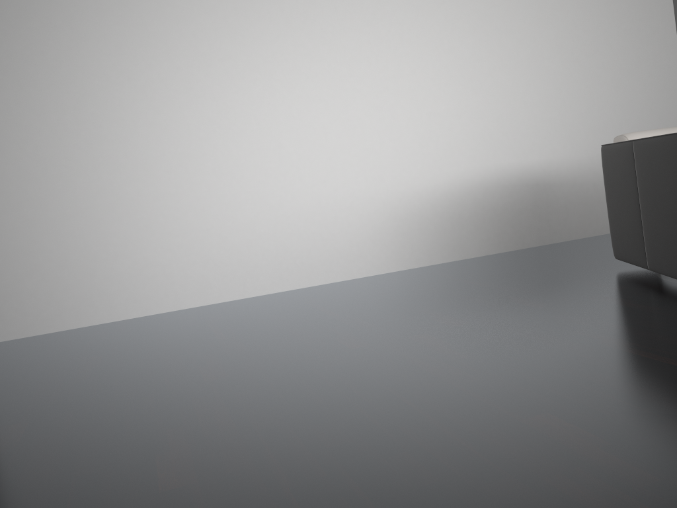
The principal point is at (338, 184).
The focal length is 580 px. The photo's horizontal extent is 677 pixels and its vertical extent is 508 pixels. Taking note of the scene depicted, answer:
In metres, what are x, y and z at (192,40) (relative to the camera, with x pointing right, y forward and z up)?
(-0.87, 3.47, 0.85)

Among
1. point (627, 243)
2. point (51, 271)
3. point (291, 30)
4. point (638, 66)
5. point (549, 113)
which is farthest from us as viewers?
point (638, 66)

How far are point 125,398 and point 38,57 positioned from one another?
2118 mm

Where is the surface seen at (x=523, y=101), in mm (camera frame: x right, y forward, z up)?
(1358, 4264, 605)

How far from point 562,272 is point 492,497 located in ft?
7.50

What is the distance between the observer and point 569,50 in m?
4.42

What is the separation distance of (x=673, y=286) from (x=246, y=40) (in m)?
2.64

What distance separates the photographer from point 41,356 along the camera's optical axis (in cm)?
263

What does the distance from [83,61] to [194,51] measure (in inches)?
24.3

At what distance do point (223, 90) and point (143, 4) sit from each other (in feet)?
2.18

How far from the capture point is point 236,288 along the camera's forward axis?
3495mm

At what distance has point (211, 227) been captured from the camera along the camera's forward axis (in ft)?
11.4

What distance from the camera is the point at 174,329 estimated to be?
9.44ft

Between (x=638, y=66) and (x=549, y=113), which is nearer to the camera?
(x=549, y=113)

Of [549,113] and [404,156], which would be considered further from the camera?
[549,113]

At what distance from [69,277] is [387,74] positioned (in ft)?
7.56

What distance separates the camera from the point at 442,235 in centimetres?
399

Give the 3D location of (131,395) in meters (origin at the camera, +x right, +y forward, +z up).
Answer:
(-0.69, 1.92, -0.70)

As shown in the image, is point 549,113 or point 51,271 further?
point 549,113

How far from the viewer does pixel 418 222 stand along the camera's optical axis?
3928 millimetres

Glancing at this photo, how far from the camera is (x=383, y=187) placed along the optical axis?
3852 millimetres

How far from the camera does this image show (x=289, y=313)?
9.62 ft

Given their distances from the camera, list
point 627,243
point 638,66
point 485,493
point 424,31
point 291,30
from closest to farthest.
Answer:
1. point 485,493
2. point 627,243
3. point 291,30
4. point 424,31
5. point 638,66
